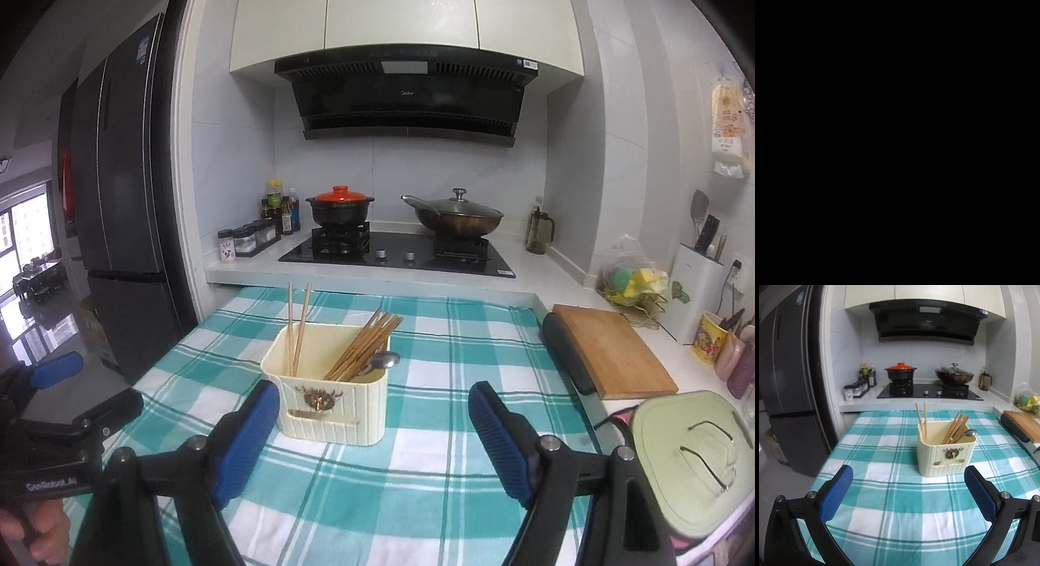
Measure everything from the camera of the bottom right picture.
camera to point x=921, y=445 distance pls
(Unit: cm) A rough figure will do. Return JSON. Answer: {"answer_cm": 35}
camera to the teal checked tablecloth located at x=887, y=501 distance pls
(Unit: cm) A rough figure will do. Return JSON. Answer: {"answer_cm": 31}
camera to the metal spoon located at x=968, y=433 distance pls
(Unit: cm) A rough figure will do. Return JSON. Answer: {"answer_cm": 35}
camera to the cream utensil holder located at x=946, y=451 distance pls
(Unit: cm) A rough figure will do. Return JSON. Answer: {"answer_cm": 32}
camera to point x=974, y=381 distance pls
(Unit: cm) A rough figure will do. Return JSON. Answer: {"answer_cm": 118}
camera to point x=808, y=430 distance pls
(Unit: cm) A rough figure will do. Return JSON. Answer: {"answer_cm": 87}
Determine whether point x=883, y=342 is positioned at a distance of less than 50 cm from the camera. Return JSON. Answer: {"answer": false}
